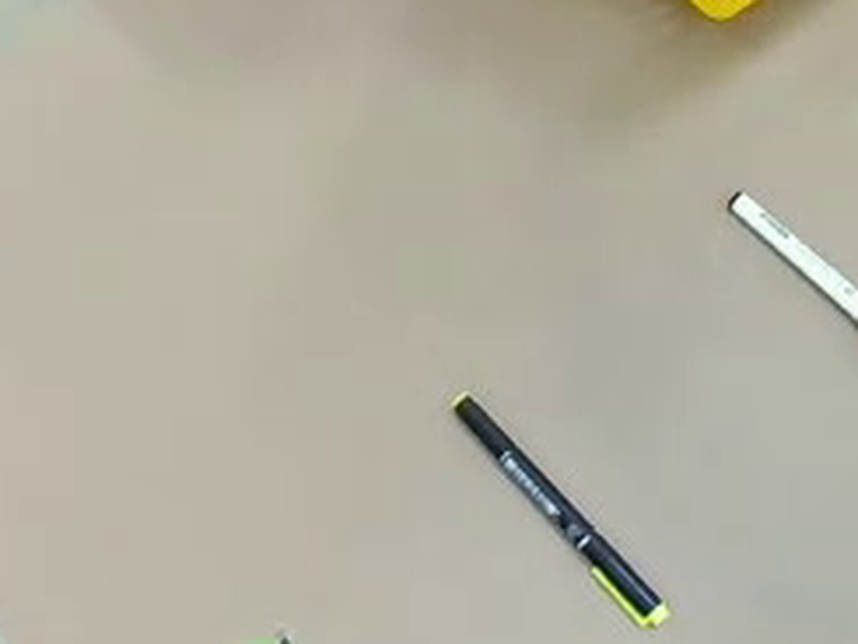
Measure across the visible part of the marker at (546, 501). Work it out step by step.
Actual size ≈ 13.4 cm
Endpoints: (454, 402), (659, 622)
Size in the image = √((659 - 454)² + (622 - 402)²) = 301 px
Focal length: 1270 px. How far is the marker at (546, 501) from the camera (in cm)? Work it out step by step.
Distance from the camera = focal length · actual size / size in the image = 1270 · 13.4 / 301 = 56.5 cm
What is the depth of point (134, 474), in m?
0.535
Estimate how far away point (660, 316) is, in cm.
60.0
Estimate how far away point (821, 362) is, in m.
0.599
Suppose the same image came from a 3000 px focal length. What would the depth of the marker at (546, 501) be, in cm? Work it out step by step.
Distance from the camera = focal length · actual size / size in the image = 3000 · 13.4 / 301 = 133.6 cm
